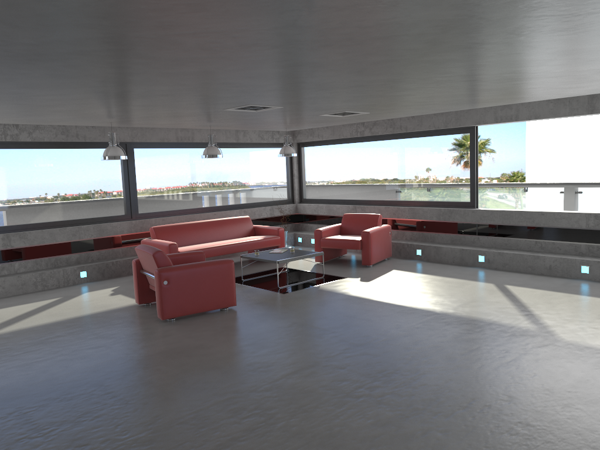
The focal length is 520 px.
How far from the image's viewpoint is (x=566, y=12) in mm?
2944

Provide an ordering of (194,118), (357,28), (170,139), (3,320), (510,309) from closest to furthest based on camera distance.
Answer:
(357,28) < (510,309) < (3,320) < (194,118) < (170,139)

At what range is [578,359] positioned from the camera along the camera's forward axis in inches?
186

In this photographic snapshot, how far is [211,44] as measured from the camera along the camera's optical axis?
335cm

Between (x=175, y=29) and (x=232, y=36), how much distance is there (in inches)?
14.3

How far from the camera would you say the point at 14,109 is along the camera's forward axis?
19.9ft

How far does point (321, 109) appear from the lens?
729 cm

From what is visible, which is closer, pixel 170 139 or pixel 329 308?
pixel 329 308

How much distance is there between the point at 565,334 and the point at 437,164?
5197 millimetres

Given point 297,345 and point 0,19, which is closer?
point 0,19

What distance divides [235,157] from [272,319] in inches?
238

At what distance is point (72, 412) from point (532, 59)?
466cm

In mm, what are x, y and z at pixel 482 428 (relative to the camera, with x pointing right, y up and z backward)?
(1256, -1397, -3576)

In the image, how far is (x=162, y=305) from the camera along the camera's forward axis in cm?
638

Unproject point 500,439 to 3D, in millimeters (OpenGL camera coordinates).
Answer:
(1322, -1410, -3422)

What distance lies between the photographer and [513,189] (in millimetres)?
11323

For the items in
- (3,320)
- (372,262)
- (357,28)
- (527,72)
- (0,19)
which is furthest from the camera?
(372,262)

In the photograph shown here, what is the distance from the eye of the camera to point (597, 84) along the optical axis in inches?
232

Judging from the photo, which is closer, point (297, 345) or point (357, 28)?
point (357, 28)

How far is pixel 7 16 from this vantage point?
260 centimetres

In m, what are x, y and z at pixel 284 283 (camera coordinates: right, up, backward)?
(-0.25, -0.94, -8.38)

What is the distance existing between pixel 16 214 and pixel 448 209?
762 centimetres

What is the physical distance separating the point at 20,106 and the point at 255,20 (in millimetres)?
4118
